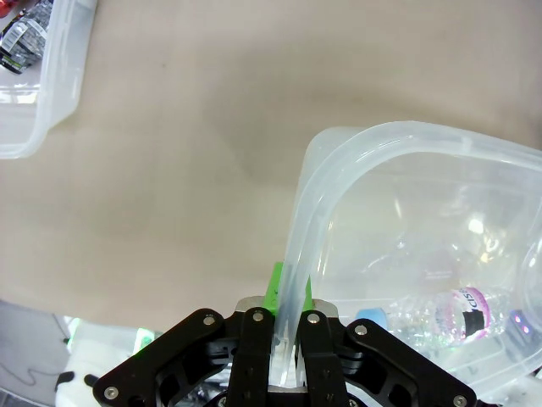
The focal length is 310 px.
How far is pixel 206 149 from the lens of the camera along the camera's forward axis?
29.2 centimetres

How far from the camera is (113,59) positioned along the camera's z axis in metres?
0.245

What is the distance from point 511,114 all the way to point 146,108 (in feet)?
1.462

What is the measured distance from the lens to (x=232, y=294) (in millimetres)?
367

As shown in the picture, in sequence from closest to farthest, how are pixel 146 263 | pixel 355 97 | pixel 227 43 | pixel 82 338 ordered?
pixel 227 43
pixel 355 97
pixel 146 263
pixel 82 338

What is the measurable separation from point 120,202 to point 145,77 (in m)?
0.133

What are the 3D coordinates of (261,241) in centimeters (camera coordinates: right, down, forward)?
(-1.1, 3.7, 34.0)

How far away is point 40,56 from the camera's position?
0.709 ft

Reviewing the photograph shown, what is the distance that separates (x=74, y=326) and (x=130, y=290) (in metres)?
0.258

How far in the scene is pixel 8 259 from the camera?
31.6cm

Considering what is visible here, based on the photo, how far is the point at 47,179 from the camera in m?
0.282

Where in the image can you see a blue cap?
(373, 316)

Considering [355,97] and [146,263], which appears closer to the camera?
[355,97]

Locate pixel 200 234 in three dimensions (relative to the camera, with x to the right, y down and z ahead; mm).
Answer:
(-77, 29, 328)

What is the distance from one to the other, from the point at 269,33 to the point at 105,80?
165mm

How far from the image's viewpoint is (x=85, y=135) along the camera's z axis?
27.1 centimetres

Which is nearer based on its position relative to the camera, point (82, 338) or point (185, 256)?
point (185, 256)

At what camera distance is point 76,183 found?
0.949 feet
